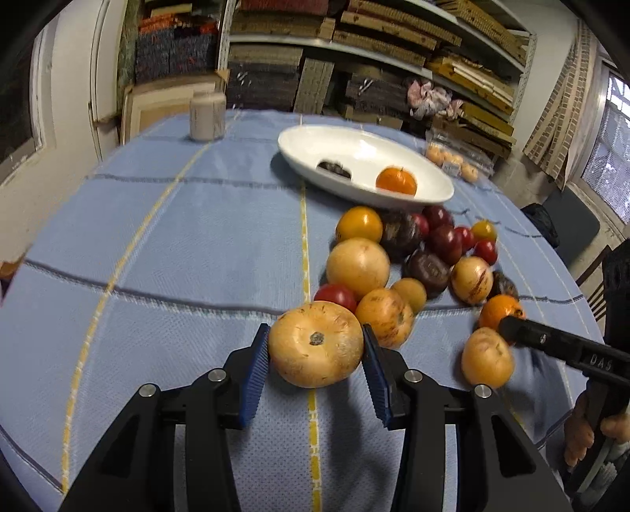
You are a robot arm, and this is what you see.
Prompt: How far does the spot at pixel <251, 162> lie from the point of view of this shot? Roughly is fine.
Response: 30 centimeters

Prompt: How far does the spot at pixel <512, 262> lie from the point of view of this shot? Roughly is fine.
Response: 27 centimeters

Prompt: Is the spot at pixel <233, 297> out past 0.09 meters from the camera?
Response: Yes

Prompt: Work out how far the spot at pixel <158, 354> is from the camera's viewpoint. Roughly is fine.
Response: 12 centimeters

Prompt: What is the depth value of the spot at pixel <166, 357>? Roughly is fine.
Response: 12 centimeters

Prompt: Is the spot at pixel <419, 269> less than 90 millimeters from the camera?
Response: No

